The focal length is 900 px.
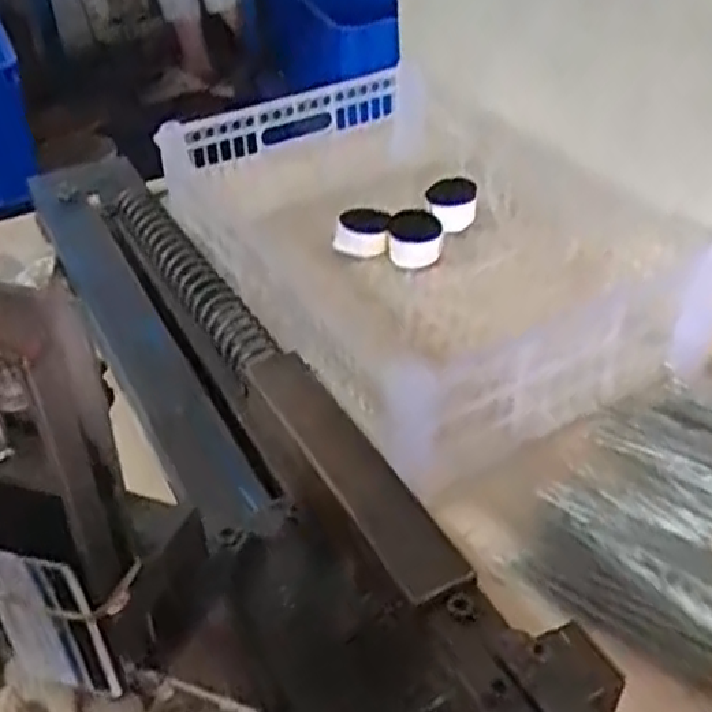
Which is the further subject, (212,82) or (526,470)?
(212,82)

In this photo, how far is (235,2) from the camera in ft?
6.515

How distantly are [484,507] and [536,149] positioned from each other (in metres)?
0.316

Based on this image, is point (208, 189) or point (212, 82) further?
point (212, 82)

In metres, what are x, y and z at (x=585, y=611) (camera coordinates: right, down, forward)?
(0.127, 0.142, 0.508)

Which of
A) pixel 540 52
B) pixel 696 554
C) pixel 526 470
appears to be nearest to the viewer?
pixel 696 554

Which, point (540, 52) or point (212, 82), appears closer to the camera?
point (540, 52)

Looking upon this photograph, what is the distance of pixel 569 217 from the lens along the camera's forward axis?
73.1cm

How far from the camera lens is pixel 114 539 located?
367mm

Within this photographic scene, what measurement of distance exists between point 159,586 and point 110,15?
2559 millimetres

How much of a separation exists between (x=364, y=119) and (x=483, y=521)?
409mm

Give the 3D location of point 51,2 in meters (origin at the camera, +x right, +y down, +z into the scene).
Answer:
(-0.730, -0.848, 2.115)

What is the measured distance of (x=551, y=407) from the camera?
600 mm

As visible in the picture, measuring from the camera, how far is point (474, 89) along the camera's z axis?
80.5 centimetres

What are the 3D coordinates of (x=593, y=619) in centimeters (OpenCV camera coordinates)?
(13.1, 14.5, 50.5)

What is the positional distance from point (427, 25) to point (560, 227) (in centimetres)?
24.5

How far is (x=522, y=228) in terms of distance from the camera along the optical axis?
766 mm

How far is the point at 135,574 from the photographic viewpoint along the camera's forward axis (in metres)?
0.390

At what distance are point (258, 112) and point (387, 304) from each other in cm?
20.0

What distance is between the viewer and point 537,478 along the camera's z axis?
62.1 centimetres

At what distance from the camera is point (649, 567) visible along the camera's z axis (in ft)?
1.683

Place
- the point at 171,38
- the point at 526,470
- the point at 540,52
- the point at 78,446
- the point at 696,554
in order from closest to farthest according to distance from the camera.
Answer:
the point at 78,446, the point at 696,554, the point at 526,470, the point at 540,52, the point at 171,38

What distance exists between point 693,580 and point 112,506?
12.68 inches
